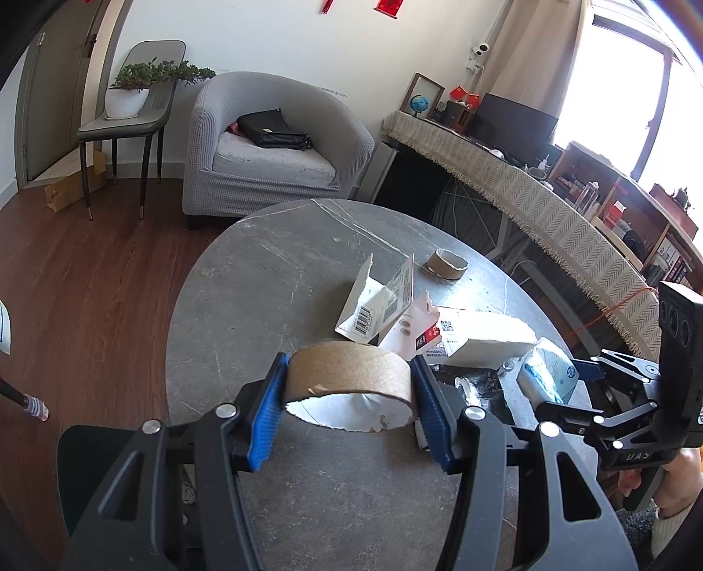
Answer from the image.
Along the viewing direction, how far away is the spot at pixel (265, 133)?
(A) 213.3 cm (B) 141.1 cm (C) 93.3 cm (D) 322.5 cm
-> (C) 93.3 cm
How far is the spot at pixel (454, 134) away from the spot at pixel (302, 214)?
(A) 75.6 cm (B) 113.4 cm
-> (B) 113.4 cm
How far does the spot at pixel (483, 111) sit from the spot at pixel (549, 389)?
(A) 103.0 cm (B) 180.5 cm
-> (B) 180.5 cm
Where along the depth axis is the spot at pixel (454, 134), counting from the camera?
(A) 104.5 cm (B) 474.8 cm (C) 222.8 cm (D) 49.1 cm
-> (A) 104.5 cm
Range to the spot at pixel (137, 251)?
(A) 124.8 cm (B) 198.6 cm (C) 78.4 cm
-> (C) 78.4 cm
Please tell me the depth of the spot at pixel (549, 389) as seen from the camera.
(A) 109.6 cm (B) 55.5 cm (C) 28.2 cm (D) 14.3 cm
-> (D) 14.3 cm
Range to the spot at pixel (302, 214)?
(A) 29.2 cm (B) 14.7 cm (C) 7.4 cm (D) 58.1 cm
-> (A) 29.2 cm
Is it the spot at pixel (483, 111) or the spot at pixel (562, 180) that's farther from the camera?
(A) the spot at pixel (483, 111) (B) the spot at pixel (562, 180)
-> (A) the spot at pixel (483, 111)
